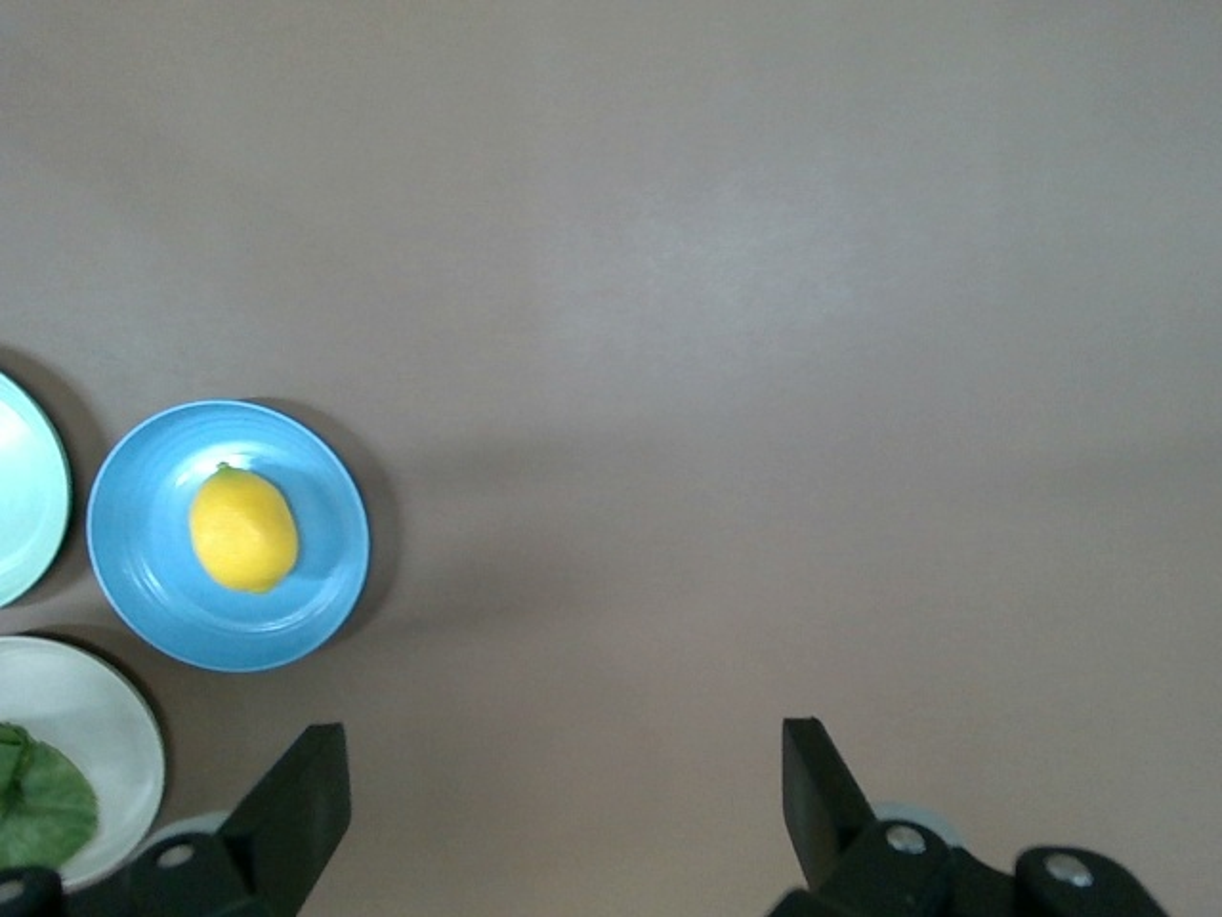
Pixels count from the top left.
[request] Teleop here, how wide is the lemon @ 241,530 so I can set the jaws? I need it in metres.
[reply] 0.079 metres
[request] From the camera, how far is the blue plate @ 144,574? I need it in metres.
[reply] 0.538 metres
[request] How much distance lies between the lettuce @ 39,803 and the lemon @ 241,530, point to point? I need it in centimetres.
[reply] 29.5 centimetres
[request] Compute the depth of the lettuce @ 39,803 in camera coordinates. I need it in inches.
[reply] 21.8 inches
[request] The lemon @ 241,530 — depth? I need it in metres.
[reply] 0.482 metres
